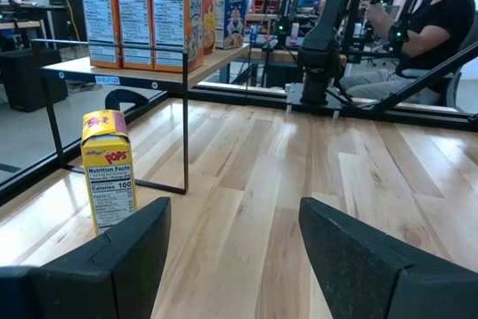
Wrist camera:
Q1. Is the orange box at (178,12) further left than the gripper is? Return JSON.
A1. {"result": true}

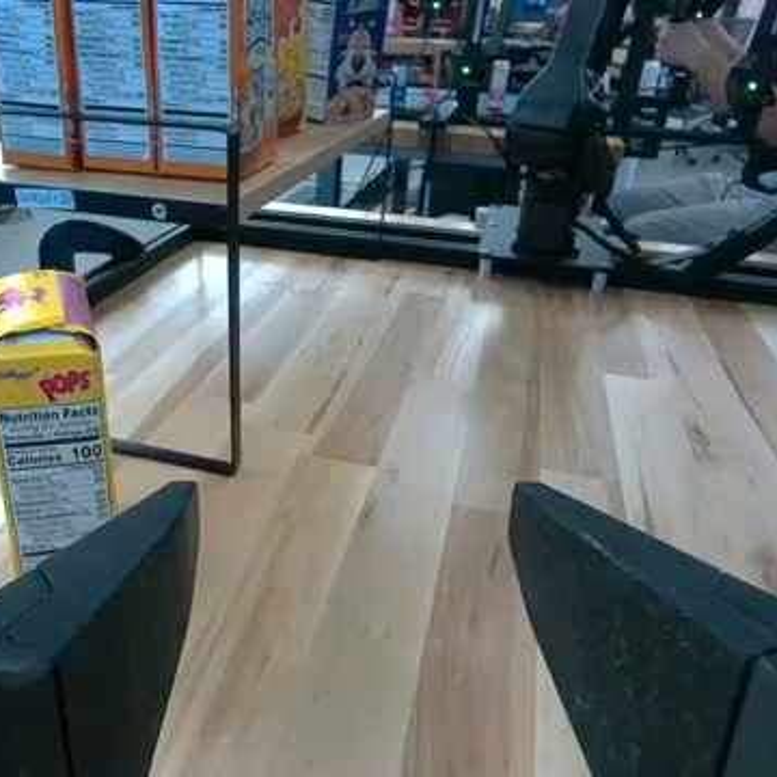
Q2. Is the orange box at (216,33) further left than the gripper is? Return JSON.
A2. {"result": true}

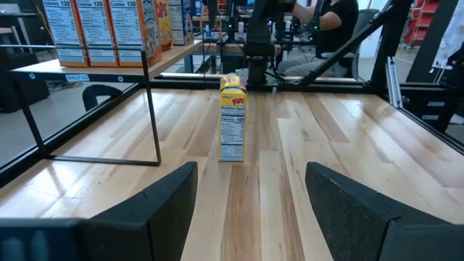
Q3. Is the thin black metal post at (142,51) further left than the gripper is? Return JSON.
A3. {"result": true}

